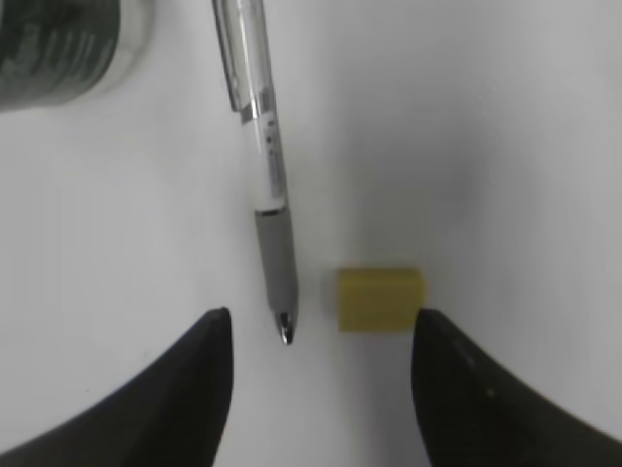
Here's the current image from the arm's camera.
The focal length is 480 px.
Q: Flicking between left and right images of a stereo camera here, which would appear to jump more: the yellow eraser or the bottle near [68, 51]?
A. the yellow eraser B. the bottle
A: B
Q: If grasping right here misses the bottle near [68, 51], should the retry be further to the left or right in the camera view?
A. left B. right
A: A
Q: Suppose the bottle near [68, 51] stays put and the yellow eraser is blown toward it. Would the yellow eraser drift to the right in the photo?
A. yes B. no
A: B
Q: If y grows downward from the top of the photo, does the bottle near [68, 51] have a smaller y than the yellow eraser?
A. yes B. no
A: A
